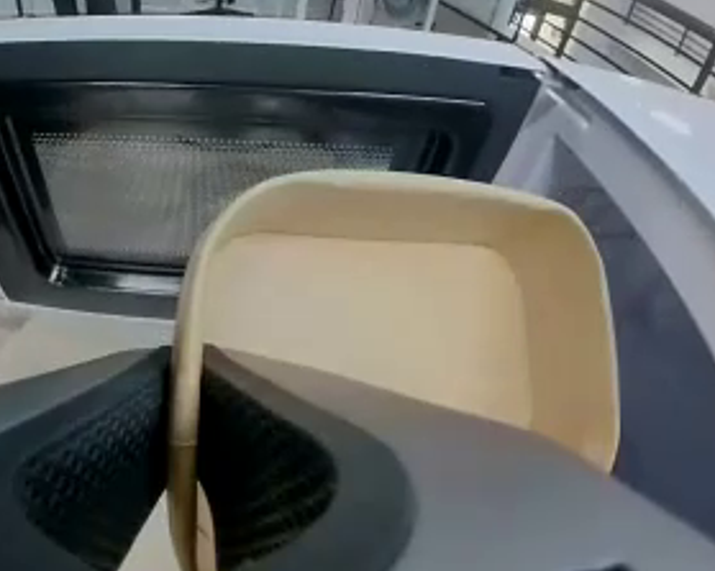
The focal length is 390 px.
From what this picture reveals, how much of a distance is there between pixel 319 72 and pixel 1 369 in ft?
1.117

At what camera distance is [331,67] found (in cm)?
16.4

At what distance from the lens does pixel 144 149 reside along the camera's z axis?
0.617ft

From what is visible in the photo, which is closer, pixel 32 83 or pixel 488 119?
pixel 32 83

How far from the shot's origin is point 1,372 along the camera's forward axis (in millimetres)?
244

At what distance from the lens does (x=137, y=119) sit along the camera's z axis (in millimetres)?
165

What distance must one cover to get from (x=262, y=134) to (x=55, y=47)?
119 millimetres

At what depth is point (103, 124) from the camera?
16.2 cm

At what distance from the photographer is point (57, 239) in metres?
0.230

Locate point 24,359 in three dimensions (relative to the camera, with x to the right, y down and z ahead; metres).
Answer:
(-0.268, 0.085, 0.259)

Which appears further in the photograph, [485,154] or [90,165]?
[485,154]

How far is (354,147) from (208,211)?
0.343ft

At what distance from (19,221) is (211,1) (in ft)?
11.033

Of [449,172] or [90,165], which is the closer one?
[90,165]

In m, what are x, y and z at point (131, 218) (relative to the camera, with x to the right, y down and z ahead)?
(-0.151, -0.040, 0.233)

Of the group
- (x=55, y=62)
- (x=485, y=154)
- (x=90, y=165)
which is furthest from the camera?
(x=485, y=154)

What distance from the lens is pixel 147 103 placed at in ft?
0.513

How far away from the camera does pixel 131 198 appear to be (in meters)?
0.217

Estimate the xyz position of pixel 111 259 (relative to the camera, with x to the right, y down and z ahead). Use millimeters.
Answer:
(-186, -11, 263)

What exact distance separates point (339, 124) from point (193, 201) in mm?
107

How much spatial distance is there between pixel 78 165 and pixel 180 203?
0.238 feet

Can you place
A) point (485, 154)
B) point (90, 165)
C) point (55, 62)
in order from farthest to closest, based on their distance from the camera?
point (485, 154) > point (90, 165) > point (55, 62)

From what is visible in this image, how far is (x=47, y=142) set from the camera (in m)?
0.163
